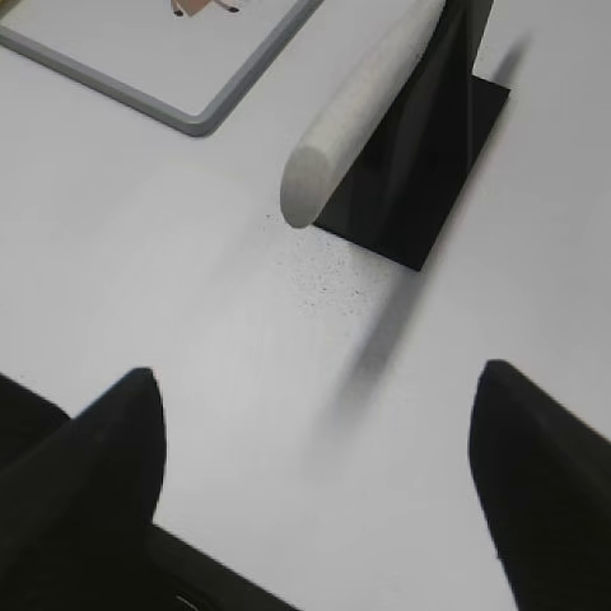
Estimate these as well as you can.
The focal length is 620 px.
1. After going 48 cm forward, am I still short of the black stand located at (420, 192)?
no
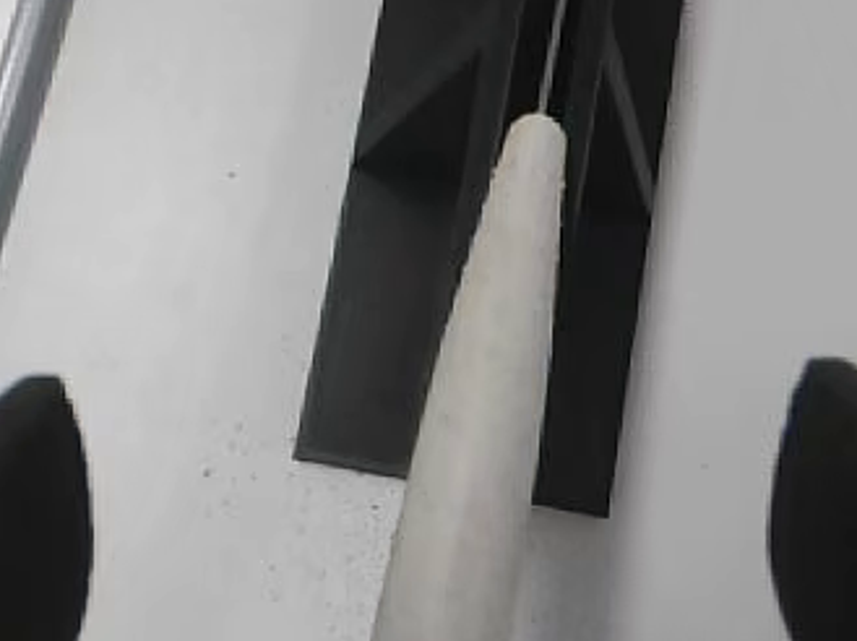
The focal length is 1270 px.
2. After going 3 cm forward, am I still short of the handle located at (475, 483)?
yes
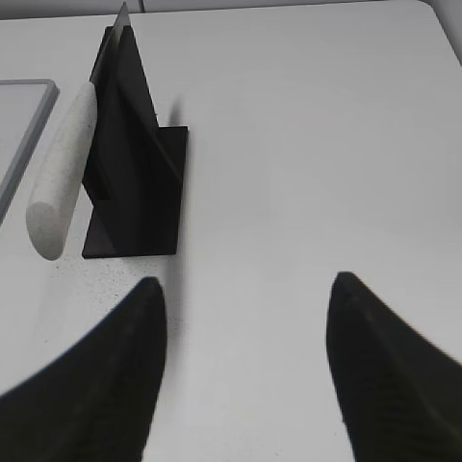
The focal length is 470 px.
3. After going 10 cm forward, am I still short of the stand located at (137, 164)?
yes
